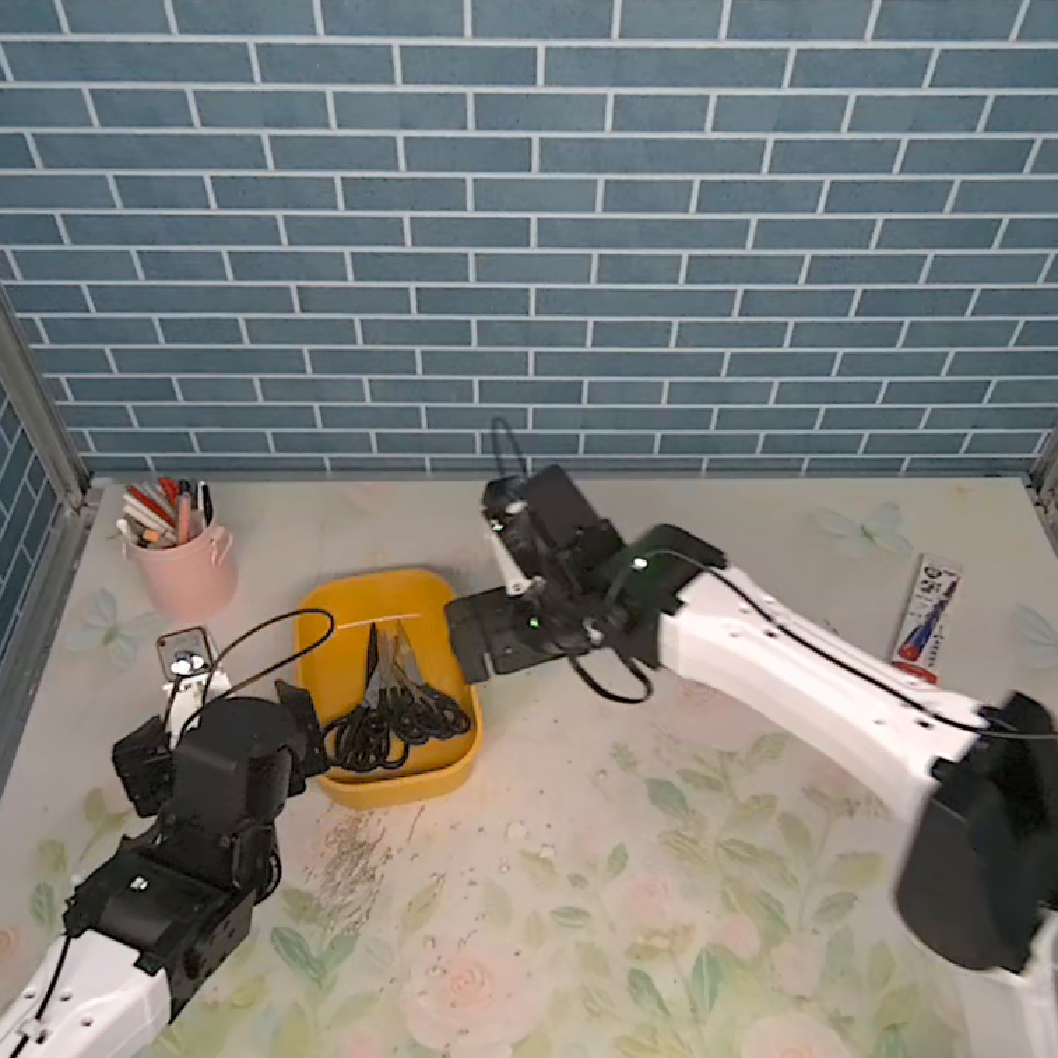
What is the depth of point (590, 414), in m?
1.20
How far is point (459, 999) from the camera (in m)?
0.85
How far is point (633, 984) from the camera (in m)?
0.86
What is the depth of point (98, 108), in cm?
92.4
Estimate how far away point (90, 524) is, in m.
1.20
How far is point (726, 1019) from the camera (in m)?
0.85
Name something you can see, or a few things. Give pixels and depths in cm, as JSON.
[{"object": "pens in pink cup", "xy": [167, 512], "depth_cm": 106.2}, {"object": "pink pen holder cup", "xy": [194, 579], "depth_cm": 107.1}]
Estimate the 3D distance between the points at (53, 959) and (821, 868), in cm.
65.2
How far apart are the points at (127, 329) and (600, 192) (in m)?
0.53
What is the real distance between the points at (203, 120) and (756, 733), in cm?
77.4
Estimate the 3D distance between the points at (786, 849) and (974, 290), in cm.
61.2
